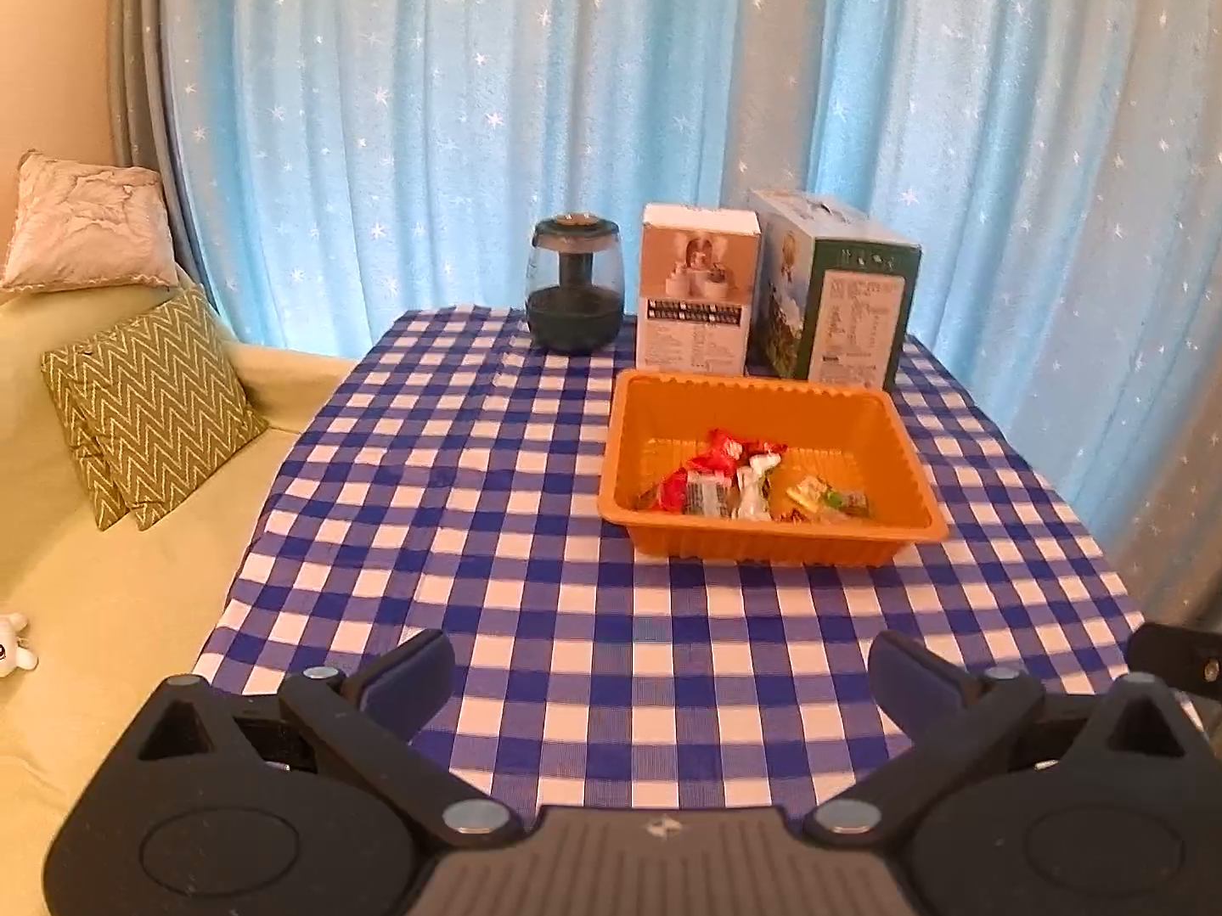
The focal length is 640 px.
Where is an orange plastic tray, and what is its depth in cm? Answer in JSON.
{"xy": [847, 436], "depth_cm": 62.9}
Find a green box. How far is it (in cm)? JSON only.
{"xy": [837, 275], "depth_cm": 61.5}
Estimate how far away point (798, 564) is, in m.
0.513
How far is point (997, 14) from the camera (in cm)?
62.2
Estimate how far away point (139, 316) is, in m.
0.874
